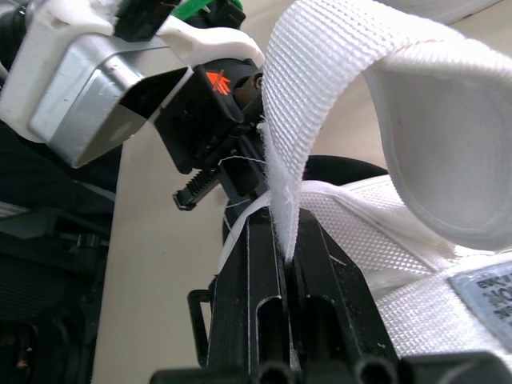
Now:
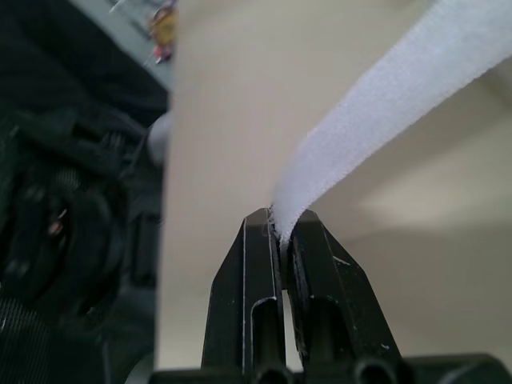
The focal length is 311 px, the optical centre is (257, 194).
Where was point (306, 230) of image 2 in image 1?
on the gripper
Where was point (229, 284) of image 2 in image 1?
on the gripper
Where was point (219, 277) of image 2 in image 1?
on the gripper
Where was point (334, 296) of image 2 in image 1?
on the gripper
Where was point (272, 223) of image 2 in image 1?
on the gripper
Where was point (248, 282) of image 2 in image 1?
on the gripper
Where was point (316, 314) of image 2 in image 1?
on the gripper
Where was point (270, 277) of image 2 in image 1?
on the gripper
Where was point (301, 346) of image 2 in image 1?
on the gripper
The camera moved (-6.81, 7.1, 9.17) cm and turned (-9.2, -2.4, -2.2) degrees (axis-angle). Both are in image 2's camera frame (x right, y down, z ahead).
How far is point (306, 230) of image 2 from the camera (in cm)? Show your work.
In image 1: it moves with the camera, so can't triangulate
Depth: about 7.8 cm
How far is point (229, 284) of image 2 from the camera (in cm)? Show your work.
In image 1: it moves with the camera, so can't triangulate
Depth: about 6.6 cm
